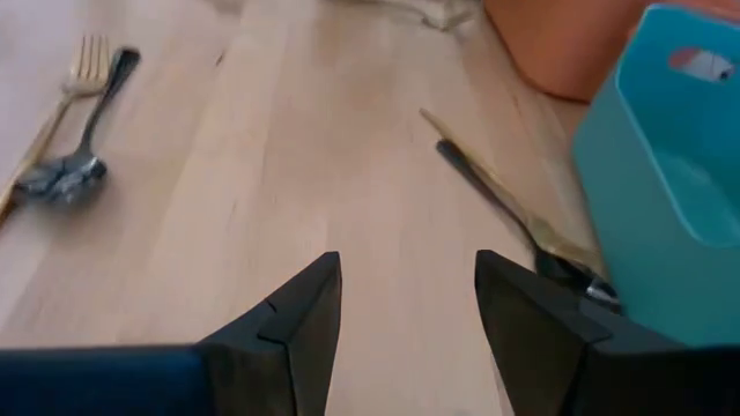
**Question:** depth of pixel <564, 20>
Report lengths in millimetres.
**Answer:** 351 millimetres

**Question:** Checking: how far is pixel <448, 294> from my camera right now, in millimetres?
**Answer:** 228 millimetres

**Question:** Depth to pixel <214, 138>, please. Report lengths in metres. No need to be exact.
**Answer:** 0.26 metres

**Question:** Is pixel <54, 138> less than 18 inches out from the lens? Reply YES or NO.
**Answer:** YES

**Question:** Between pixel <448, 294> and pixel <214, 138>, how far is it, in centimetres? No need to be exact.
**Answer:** 19 centimetres

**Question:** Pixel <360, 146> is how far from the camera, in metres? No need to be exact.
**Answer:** 0.29 metres

